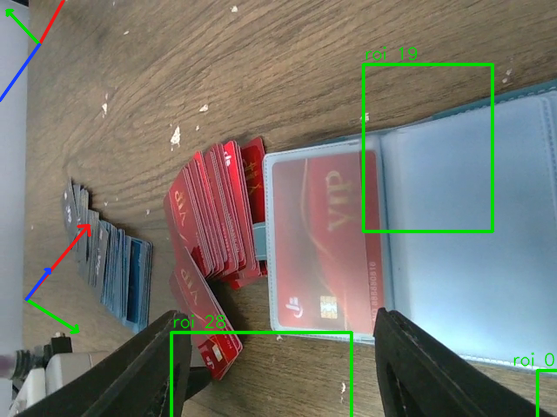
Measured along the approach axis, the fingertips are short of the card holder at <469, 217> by 1.8 inches.
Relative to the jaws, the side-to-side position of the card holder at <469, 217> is 2.8 inches right.
